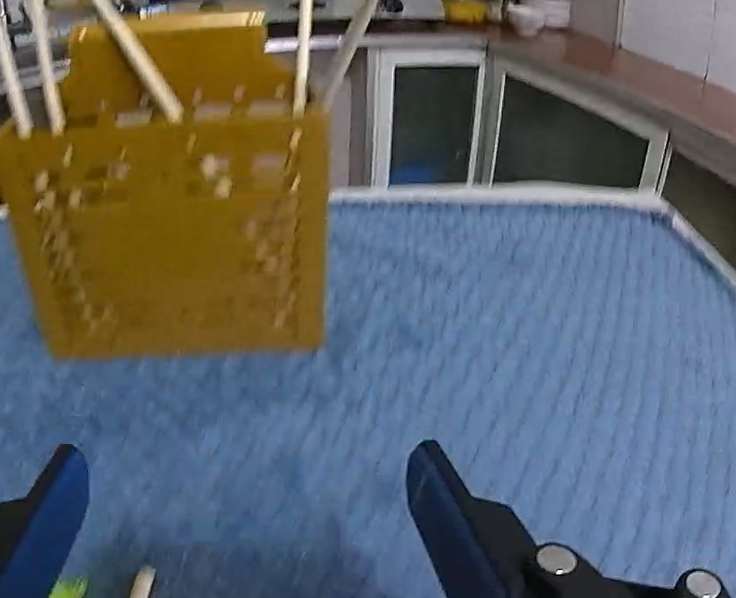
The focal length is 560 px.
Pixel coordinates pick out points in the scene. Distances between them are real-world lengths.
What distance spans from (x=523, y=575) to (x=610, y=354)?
263mm

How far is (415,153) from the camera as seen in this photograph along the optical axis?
1334mm

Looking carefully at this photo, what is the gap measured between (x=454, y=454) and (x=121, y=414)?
15.7 centimetres

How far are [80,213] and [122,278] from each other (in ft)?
0.128

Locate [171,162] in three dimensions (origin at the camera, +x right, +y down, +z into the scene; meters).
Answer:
(-0.081, -0.058, 0.217)

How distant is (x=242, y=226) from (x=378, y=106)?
41.11 inches

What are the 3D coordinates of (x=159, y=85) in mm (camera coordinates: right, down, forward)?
(-99, -107, 245)

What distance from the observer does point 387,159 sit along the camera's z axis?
4.261ft

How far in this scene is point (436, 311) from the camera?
32.9 cm

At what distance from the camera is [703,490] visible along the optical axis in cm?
23.1

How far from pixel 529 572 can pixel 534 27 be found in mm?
1635

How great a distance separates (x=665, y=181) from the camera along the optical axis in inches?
35.43

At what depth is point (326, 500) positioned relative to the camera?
217 mm

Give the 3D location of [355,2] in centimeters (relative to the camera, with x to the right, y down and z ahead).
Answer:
(0.1, -66.4, 112.5)

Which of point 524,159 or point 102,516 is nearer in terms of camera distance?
point 102,516

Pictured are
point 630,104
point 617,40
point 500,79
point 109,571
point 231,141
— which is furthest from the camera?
point 617,40

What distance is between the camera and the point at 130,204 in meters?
0.223

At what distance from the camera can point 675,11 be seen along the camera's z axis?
1244 millimetres

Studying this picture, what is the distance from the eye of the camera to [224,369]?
273mm

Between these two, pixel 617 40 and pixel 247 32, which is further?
pixel 617 40

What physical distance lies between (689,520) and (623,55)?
1.442 m

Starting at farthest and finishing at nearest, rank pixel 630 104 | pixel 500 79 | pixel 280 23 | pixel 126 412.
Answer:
1. pixel 500 79
2. pixel 280 23
3. pixel 630 104
4. pixel 126 412

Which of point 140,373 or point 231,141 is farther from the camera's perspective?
point 140,373
